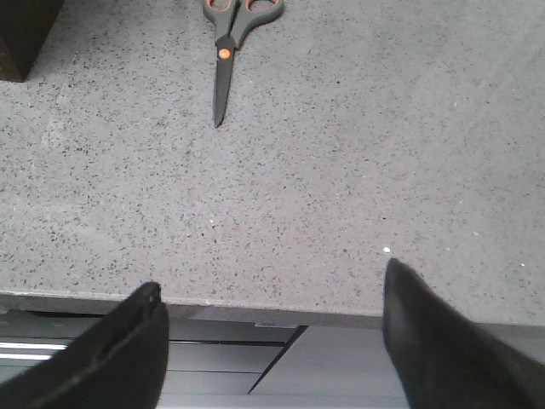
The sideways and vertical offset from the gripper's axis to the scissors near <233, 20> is 41 mm left and 85 mm up.
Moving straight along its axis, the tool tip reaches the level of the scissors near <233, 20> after 345 mm.
